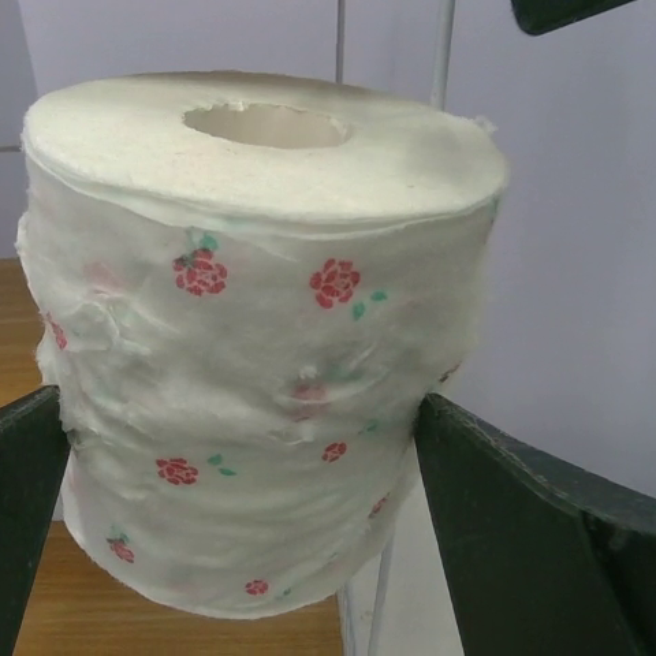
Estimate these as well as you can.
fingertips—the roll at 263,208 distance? 0.071 meters away.
